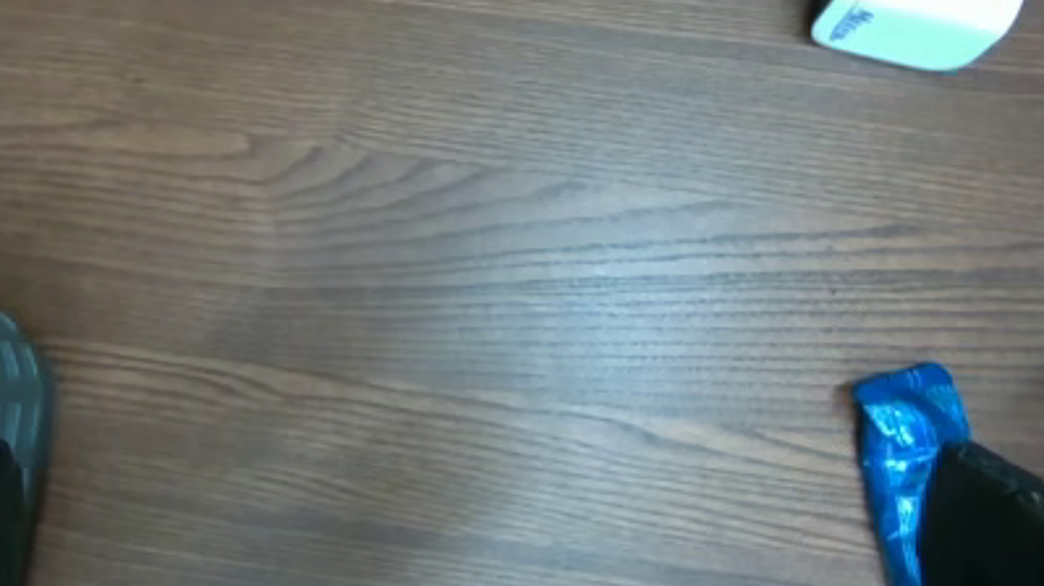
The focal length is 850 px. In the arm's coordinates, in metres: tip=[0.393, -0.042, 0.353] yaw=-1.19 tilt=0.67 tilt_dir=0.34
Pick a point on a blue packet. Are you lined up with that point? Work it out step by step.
Blue packet: pixel (911, 406)
Going straight down, the gripper lands at: (435, 400)
Gap right in the image ~ 0.245 m
Gap up in the image ~ -0.002 m
Image right, in the arm's axes = (cos(yaw), sin(yaw)) = (cos(-1.19), sin(-1.19)) = (0.372, -0.928)
Image up, in the arm's axes = (-sin(yaw), cos(yaw)) = (0.928, 0.372)
Move = gap right * image right + gap up * image up = 0.245 * (0.372, -0.928) + (-0.002) * (0.928, 0.372) = (0.089, -0.228) m
Target = tip + move = (0.393, -0.042) + (0.089, -0.228) = (0.482, -0.270) m
Distance to move = sqrt(0.089**2 + (-0.228)**2) = 0.245 m
Lined up (within 0.02 m)? 0.245 >= 0.02, so no
